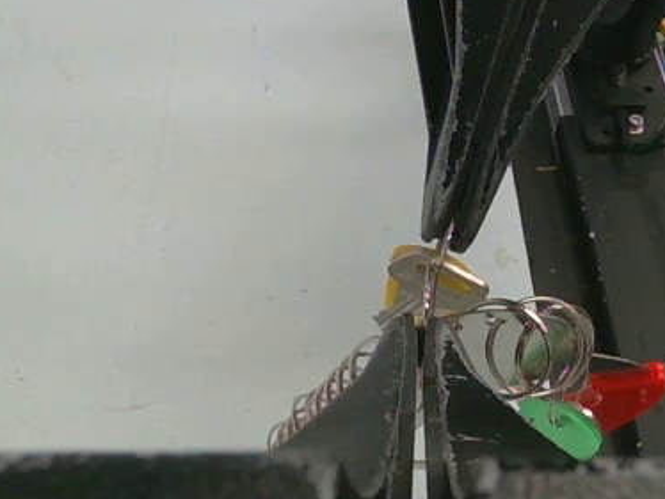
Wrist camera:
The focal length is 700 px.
Who's farther from the camera here, the red key located at (630,391) or the spot at (171,231)? -> the spot at (171,231)
Given 10 cm, is the spot at (608,418) nearer the camera than that? True or false? -> false
Please estimate how far the spot at (619,281) lies from the red key located at (630,391). -> 22.8 cm
Work out how far the spot at (619,281) is from the camera's viewpoint. -> 39.8 cm
Compute the depth of the spot at (24,379) in camera coordinates. -> 38.9 cm
For the spot at (50,226) and the spot at (569,41), whose distance to the camera is larger? -> the spot at (50,226)
how about the spot at (36,274), is it farther than 20 cm from the camera
True or false? -> true
